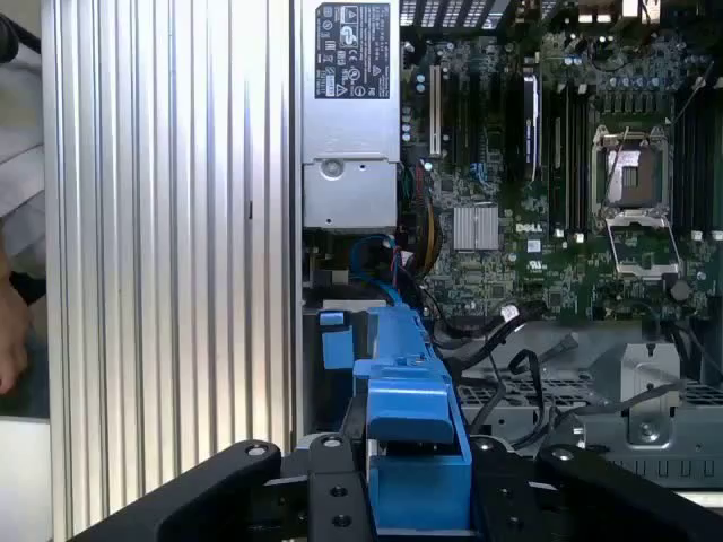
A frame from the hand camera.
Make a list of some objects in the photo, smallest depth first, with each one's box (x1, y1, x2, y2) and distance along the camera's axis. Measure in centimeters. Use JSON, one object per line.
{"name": "black cable", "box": [446, 301, 547, 379], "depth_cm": 31.5}
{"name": "black cable", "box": [552, 381, 685, 429], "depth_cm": 33.3}
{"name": "black cable", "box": [522, 396, 561, 447], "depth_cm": 35.6}
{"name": "blue cable", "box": [350, 235, 403, 305], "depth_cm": 37.6}
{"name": "green motherboard", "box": [402, 34, 721, 321], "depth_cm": 44.2}
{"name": "black cable", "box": [421, 289, 504, 339], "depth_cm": 44.5}
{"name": "black cable", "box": [668, 324, 699, 379], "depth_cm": 45.1}
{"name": "black cable", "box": [508, 349, 545, 451], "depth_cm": 45.8}
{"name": "black cable", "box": [0, 15, 41, 54], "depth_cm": 48.7}

